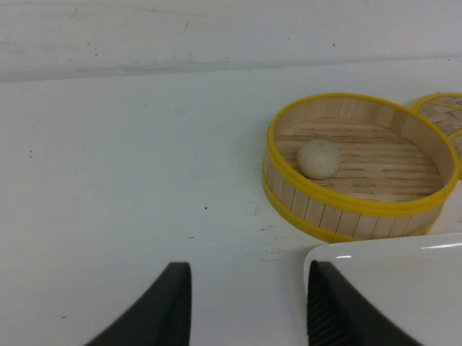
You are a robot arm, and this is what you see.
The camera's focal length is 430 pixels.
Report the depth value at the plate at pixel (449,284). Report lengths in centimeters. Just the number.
44.8
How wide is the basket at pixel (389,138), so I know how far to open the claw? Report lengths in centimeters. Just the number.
22.4
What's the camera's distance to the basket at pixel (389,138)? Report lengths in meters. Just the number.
0.596
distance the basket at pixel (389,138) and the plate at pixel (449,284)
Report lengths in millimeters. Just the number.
221
